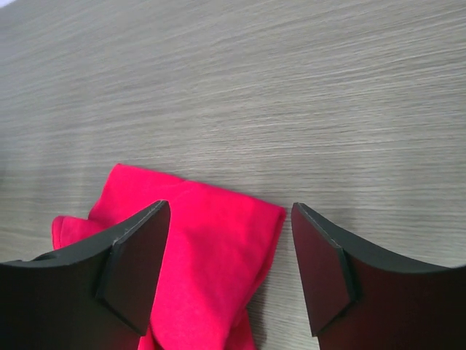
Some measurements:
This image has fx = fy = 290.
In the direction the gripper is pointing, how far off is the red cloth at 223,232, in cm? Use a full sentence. Depth-wise, along the approach, the red cloth at 223,232 lies in front of the fingers by 3.2 centimeters.
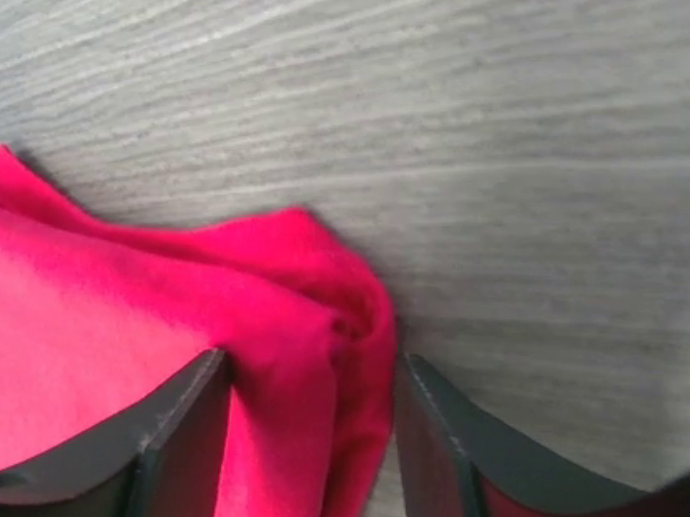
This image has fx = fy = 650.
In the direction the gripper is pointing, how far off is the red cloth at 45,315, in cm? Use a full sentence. Depth-wise, along the approach, the red cloth at 45,315 lies in front of the fingers by 3.5 centimeters.
